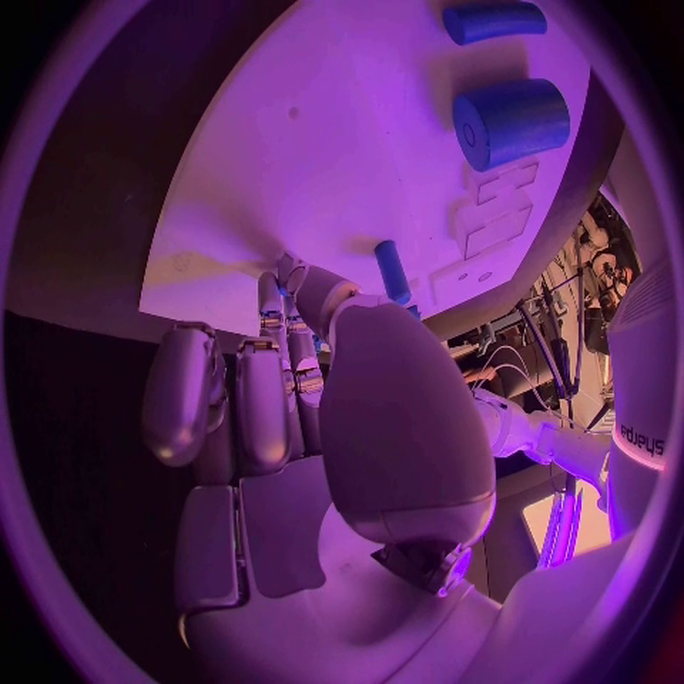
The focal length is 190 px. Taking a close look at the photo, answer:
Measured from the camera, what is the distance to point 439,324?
1.398ft

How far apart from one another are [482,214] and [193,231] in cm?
20.2

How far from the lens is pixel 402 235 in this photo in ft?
0.472

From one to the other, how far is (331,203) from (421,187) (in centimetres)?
6.1

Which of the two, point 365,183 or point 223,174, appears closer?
point 223,174

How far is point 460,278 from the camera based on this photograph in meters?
0.213

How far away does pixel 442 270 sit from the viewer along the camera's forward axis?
7.87 inches

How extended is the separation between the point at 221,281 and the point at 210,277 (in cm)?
1.1

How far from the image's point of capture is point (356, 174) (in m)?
0.092

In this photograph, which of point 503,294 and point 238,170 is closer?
point 238,170

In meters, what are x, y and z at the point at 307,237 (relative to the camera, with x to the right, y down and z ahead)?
(-0.021, -0.059, 0.127)

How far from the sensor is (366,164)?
8.8 cm

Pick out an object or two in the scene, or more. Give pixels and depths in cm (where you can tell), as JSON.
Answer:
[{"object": "blue bar", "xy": [492, 19]}, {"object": "small blue peg", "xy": [394, 272], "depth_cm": 12.5}, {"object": "blue cylinder", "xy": [512, 121]}]

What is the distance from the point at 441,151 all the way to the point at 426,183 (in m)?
0.021

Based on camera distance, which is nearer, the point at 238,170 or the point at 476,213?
the point at 238,170

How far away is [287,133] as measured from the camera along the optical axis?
66 mm

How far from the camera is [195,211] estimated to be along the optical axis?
0.273ft

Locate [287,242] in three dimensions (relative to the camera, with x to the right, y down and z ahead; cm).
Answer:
(-3.5, -5.6, 12.7)
